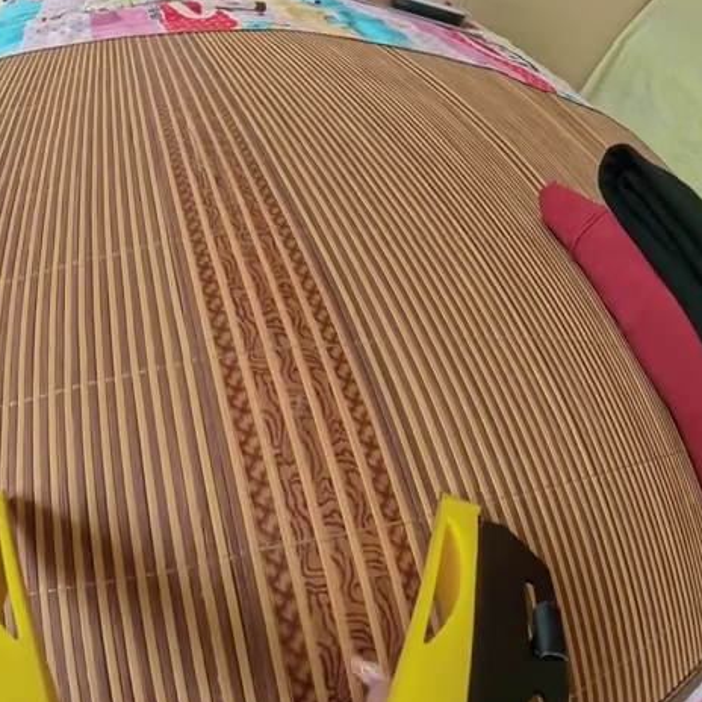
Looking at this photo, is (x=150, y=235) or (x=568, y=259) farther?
(x=568, y=259)

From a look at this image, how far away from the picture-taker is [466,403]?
0.223 meters

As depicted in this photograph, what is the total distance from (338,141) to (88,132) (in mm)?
207

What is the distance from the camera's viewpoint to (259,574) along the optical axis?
0.471ft

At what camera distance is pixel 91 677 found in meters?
0.098

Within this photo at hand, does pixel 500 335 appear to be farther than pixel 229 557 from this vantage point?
Yes

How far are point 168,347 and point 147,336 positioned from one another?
1.3cm

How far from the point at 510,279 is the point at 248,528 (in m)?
0.246

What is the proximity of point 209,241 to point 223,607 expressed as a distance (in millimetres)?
203

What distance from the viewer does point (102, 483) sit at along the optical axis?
0.477 feet

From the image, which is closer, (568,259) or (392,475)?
(392,475)

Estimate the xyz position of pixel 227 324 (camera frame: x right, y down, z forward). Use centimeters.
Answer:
(-6.1, -1.5, 21.3)

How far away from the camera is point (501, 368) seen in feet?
0.810

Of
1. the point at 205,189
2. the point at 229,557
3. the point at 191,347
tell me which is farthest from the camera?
the point at 205,189

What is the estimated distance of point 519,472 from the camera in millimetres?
208

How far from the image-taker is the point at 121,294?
8.18 inches

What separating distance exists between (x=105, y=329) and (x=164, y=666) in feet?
0.529

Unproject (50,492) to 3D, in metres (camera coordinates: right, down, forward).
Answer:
(-0.121, 0.052, 0.136)

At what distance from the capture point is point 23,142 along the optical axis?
0.288 metres

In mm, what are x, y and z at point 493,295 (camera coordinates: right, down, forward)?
(93, -39, 285)

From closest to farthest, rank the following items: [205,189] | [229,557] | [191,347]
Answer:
[229,557] → [191,347] → [205,189]

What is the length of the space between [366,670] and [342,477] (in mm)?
81

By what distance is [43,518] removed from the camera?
0.421 ft
